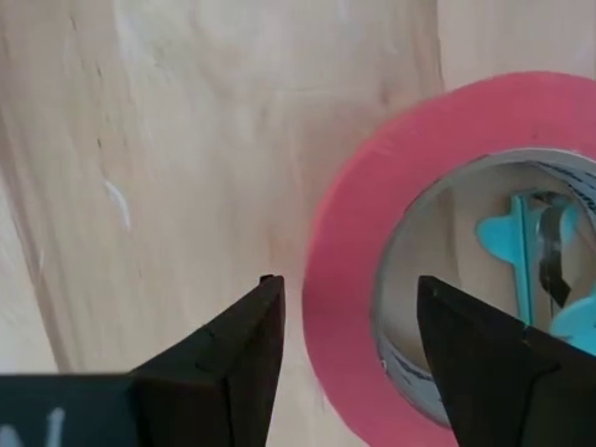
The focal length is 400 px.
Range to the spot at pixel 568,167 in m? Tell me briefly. About 0.093 m.
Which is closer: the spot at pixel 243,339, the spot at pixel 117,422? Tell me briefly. The spot at pixel 117,422, by the look of it.
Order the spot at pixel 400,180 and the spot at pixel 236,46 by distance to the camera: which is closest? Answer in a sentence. The spot at pixel 400,180 is nearer the lens.
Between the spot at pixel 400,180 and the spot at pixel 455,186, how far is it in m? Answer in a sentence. It's about 0.040 m.
